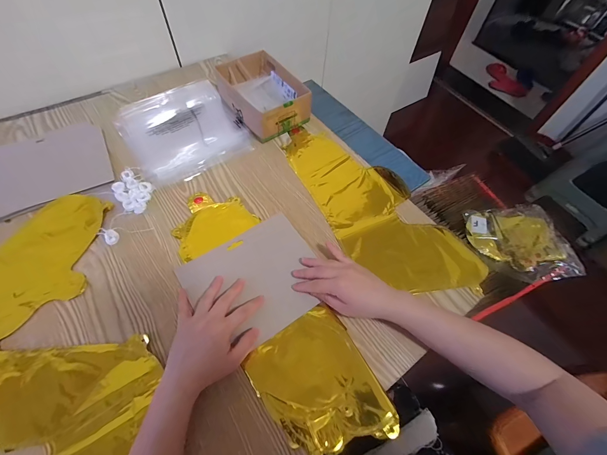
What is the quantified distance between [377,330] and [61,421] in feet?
1.30

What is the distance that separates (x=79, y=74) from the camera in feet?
2.01

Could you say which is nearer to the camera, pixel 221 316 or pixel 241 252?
pixel 221 316

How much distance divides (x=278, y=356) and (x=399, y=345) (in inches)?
6.53

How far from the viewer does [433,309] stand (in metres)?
0.39

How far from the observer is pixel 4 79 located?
1.800 feet

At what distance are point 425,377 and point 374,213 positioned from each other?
0.70 meters

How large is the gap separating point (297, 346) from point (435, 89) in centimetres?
217.1

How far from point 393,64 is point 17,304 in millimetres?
1475

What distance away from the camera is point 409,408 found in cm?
52.9

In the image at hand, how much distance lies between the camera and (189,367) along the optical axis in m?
0.32

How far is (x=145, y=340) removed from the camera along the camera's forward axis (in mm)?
377

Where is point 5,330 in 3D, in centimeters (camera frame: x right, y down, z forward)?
(-39.1, 13.5, 37.7)

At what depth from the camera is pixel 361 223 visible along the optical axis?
496 mm

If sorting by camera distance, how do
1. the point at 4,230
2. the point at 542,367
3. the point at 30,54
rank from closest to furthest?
1. the point at 542,367
2. the point at 4,230
3. the point at 30,54

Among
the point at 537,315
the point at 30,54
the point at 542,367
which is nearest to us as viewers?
the point at 542,367

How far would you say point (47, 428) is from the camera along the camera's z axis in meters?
0.33

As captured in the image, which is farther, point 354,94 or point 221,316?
point 354,94

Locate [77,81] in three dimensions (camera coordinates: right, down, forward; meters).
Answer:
(-0.487, -0.314, 0.618)

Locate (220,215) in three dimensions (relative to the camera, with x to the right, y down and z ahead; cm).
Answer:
(-14.0, -2.1, 48.6)

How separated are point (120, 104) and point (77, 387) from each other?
21.80 inches

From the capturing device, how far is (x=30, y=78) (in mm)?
574

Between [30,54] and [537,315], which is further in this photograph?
[537,315]
